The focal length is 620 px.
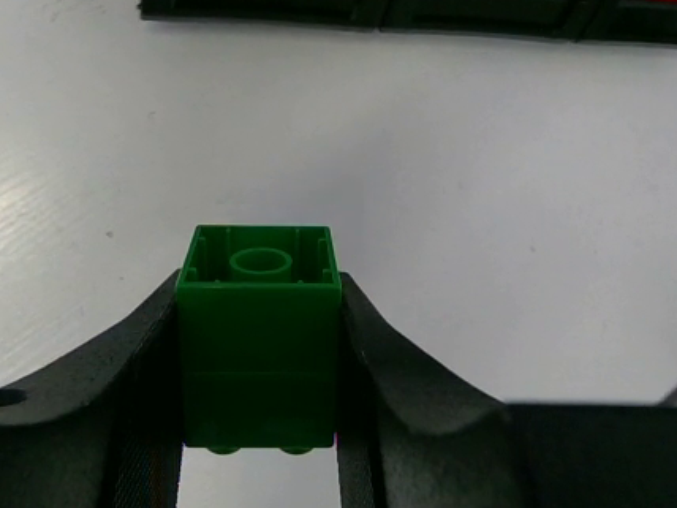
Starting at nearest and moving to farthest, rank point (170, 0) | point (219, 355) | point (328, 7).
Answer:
point (219, 355), point (170, 0), point (328, 7)

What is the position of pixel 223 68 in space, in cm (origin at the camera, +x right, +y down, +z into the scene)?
(-6.0, -9.7, 31.6)

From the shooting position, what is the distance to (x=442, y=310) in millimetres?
367

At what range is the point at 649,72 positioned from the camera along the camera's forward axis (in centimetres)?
41.1

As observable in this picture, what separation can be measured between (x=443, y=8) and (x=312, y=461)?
0.251 metres

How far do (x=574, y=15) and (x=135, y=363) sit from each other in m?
0.332

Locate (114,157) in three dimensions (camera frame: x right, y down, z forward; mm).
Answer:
(-112, -48, 300)

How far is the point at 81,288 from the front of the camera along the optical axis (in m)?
0.298

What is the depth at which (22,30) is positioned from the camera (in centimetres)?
28.1

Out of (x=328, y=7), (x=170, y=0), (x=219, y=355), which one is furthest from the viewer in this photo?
(x=328, y=7)

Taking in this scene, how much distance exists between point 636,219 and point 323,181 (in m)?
0.214

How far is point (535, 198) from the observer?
0.385 m

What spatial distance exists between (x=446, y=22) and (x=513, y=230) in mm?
130

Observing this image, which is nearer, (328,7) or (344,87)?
(328,7)

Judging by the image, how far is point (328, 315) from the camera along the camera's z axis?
0.401ft

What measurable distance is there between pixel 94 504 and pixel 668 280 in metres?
0.430

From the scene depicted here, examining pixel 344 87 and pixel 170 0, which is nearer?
pixel 170 0

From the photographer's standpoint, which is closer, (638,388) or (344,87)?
(344,87)

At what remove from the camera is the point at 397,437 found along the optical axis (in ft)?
0.211

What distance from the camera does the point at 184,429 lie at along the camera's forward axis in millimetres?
126

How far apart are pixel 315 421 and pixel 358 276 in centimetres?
22.0

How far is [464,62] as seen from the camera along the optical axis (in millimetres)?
364

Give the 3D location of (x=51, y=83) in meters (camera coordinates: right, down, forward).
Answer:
(-0.141, -0.083, 0.287)
